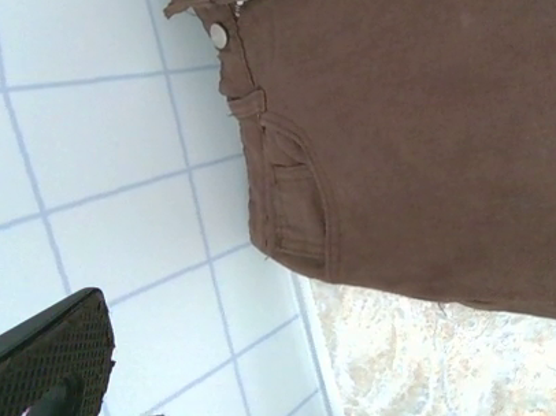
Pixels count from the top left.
Q1. Is the metal button at pixel (218, 36) on the left or right of the gripper as seen in the photo?
(A) left (B) right
A1. (A) left

Q2. Looking at the gripper, is the white wall tiles at pixel (58, 73) off to its left or its right?
(A) right (B) left
A2. (B) left

Q3. How far does the hand need to go straight ahead to be even with the white wall tiles at pixel (58, 73)?
(A) 18.4 in (B) 37.5 in (C) 9.0 in
A3. (C) 9.0 in

Q4. How far should the end effector advance along its axis to be level with the metal button at pixel (218, 36)?
(A) 33.9 in (B) 10.9 in (C) 23.2 in (D) 15.9 in
A4. (B) 10.9 in

